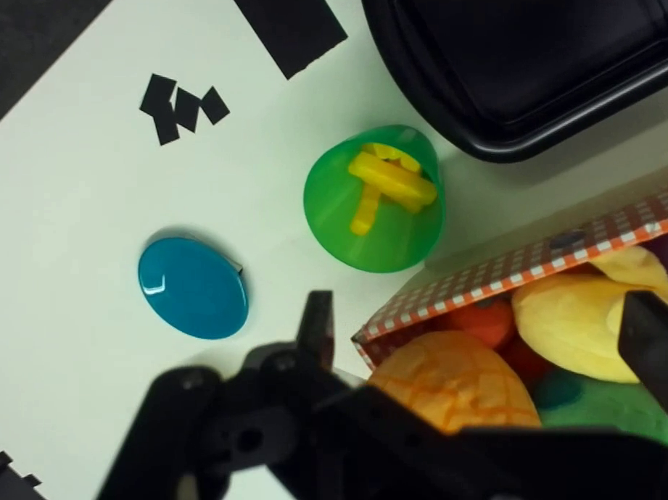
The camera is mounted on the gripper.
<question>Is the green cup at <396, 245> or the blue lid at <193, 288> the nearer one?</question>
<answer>green cup</answer>
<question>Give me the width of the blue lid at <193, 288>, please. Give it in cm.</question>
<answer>9.9</answer>
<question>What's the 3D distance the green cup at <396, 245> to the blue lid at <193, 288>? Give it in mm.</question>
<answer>206</answer>
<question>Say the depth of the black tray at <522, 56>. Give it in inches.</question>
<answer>11.9</answer>
